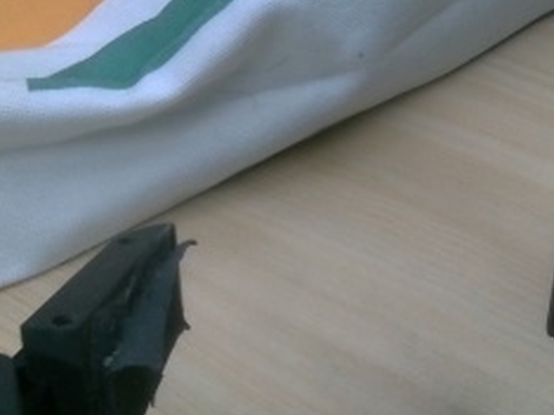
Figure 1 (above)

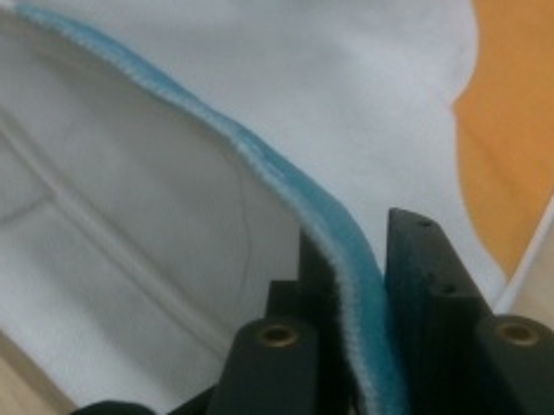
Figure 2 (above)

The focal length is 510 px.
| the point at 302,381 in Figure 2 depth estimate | 6 centimeters |
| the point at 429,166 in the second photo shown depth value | 16 centimeters |
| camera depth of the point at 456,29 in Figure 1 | 17 centimeters |
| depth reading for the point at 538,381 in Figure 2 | 6 centimeters |
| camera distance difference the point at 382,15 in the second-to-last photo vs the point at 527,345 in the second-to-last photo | 2 centimeters |
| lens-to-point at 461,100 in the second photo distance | 18 centimeters |
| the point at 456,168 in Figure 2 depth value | 17 centimeters |
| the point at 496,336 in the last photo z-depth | 7 centimeters |
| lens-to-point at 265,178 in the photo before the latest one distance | 17 centimeters |
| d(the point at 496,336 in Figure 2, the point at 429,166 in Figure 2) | 10 centimeters |
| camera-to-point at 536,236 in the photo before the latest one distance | 15 centimeters |
